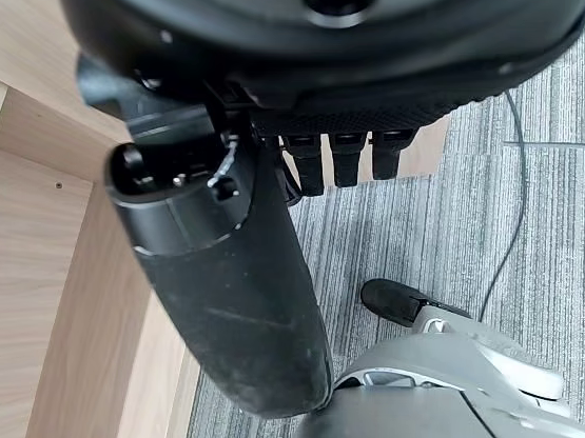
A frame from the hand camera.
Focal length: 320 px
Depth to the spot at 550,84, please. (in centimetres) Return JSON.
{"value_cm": 58}
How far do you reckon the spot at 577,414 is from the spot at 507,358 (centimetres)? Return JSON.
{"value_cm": 40}
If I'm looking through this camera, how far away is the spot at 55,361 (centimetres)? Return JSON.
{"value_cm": 66}
